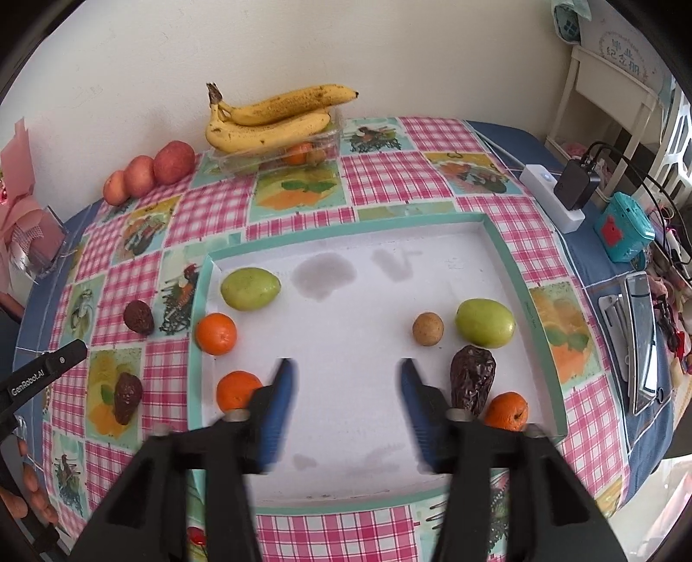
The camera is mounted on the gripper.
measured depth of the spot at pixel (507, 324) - 173 millimeters
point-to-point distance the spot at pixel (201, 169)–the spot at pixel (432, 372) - 451 millimeters
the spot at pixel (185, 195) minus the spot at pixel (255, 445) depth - 271 millimeters
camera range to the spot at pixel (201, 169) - 367 millimeters
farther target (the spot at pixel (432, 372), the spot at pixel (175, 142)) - The spot at pixel (175, 142)
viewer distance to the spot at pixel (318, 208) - 280 millimeters
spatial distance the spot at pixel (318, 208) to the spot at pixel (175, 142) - 309 millimeters
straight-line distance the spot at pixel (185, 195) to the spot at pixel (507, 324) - 436 millimeters
